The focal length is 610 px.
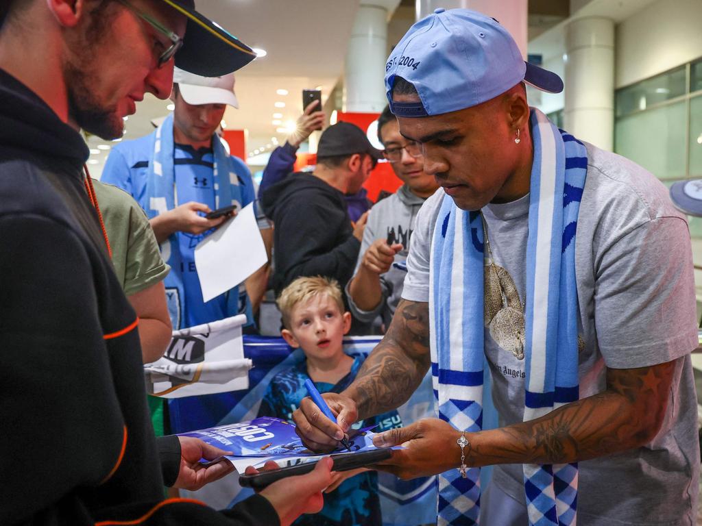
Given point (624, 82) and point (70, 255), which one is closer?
point (70, 255)

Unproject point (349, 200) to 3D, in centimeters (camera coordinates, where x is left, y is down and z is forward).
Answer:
(1, -47, 456)

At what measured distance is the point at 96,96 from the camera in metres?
0.87

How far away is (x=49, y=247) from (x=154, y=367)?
191 cm

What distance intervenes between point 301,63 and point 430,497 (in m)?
9.05

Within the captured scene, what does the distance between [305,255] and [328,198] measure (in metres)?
0.35

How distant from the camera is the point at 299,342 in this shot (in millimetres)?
2707

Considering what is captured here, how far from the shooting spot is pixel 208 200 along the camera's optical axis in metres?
2.98

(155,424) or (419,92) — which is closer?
(419,92)

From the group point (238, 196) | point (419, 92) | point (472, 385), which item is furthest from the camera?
point (238, 196)

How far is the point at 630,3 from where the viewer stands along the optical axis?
10055 millimetres

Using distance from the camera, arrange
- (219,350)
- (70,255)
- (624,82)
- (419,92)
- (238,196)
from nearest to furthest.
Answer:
1. (70,255)
2. (419,92)
3. (219,350)
4. (238,196)
5. (624,82)

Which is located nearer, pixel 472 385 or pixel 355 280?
pixel 472 385

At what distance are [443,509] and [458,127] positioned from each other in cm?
108

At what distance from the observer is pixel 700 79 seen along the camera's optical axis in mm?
9383

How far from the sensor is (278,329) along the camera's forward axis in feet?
12.1

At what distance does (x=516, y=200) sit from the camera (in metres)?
1.57

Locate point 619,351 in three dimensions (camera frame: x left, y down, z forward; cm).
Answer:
(-60, 20, 135)

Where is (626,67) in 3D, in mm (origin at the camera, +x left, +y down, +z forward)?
(-4914, -3494, 10852)

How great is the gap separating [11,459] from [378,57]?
10.3 m

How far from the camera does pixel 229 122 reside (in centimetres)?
1770

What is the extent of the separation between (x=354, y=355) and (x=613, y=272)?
1583mm

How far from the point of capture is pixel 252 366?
273 centimetres
